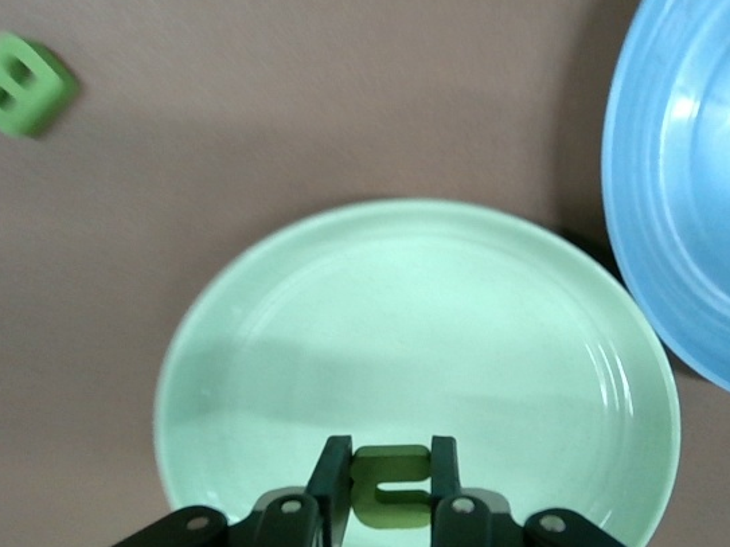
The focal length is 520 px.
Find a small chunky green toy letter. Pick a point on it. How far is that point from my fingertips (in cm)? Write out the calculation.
Where the fingertips would meet: at (389, 486), depth ≈ 16.4 cm
Small chunky green toy letter: at (31, 88), depth ≈ 18.2 cm
Forward = object depth - fingertip depth = 18.2 - 16.4 = 1.8 cm
Right of the fingertips ≈ -12.8 cm
Down from the fingertips ≈ -13.3 cm
Straight-line distance = √(forward² + right² + down²) = √(1.8² + (-12.8)² + (-13.3)²) = 18.5 cm
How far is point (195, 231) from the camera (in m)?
0.203
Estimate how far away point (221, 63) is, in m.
0.185
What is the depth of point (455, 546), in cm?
10.1
